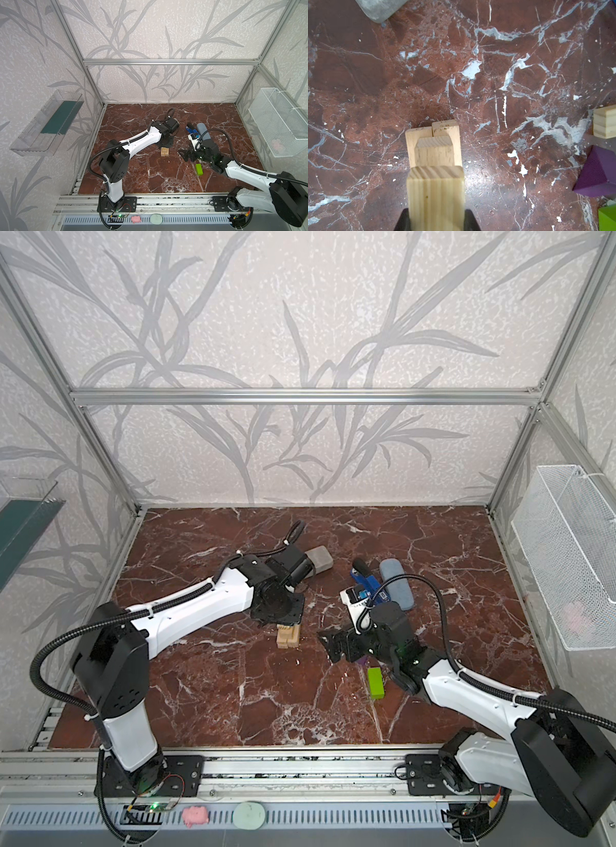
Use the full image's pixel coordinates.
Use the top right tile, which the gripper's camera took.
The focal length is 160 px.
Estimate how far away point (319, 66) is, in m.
0.158
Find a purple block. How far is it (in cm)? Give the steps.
Pixel: (600, 174)
Endpoints: (598, 196), (615, 155)
Span in pixels = √((615 - 598)² + (196 - 155)²) = 44 px
True span ≈ 4.8 cm
Distance = focal length × true span / span in pixels = 160 × 4.8 / 44 = 17.5 cm
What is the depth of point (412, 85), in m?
0.165
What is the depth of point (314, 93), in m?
0.163
